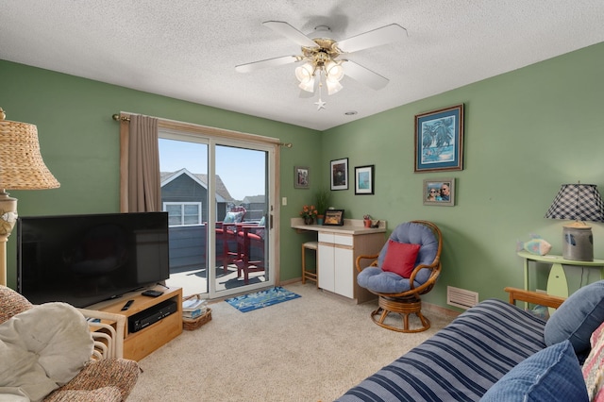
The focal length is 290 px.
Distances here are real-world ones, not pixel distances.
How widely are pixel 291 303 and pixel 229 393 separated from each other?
5.55 ft

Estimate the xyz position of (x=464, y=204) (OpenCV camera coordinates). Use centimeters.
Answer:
(174, 4, 306)

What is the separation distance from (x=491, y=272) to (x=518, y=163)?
108 cm

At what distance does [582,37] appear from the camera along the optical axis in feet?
6.95

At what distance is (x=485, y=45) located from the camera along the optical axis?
222cm

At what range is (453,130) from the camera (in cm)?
312

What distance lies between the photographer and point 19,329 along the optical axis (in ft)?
4.28

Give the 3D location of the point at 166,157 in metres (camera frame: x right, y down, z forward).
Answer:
(-1.58, -0.51, 3.35)

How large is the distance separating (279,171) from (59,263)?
2.78m

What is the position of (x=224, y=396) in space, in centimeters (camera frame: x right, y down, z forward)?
(-51, 129, 189)

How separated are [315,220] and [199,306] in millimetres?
2236

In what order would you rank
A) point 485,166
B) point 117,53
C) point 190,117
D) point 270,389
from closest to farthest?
point 270,389 → point 117,53 → point 485,166 → point 190,117

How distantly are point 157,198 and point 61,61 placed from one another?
56.1 inches

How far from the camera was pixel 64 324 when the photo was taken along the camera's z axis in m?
1.40

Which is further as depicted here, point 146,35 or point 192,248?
point 192,248

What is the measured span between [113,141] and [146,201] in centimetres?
69

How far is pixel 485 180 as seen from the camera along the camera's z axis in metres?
2.89

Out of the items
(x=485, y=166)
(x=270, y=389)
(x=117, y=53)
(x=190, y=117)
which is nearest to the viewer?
(x=270, y=389)

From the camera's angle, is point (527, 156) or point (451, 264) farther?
point (451, 264)

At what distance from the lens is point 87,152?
2787mm

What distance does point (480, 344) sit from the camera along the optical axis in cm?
143

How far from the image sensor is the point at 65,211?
267 centimetres
